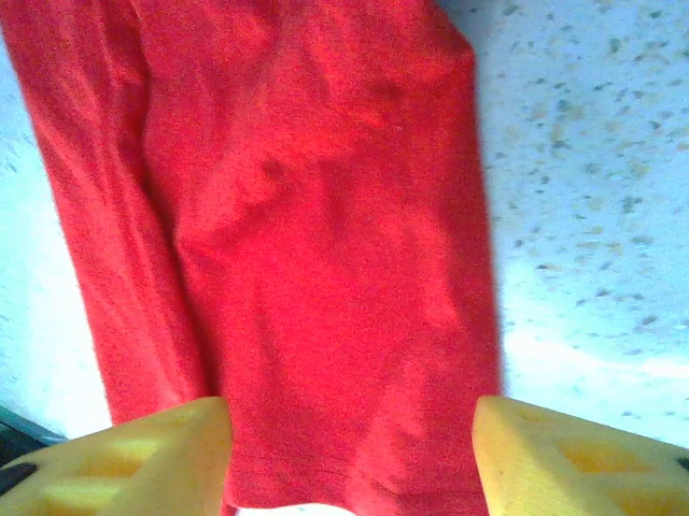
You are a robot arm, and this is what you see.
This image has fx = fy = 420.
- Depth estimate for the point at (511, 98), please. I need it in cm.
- 11.1cm.
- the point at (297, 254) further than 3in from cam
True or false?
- True.
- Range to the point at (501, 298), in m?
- 0.126m.
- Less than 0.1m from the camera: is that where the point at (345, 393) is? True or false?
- False.
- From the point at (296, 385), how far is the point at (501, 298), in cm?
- 8.6cm.
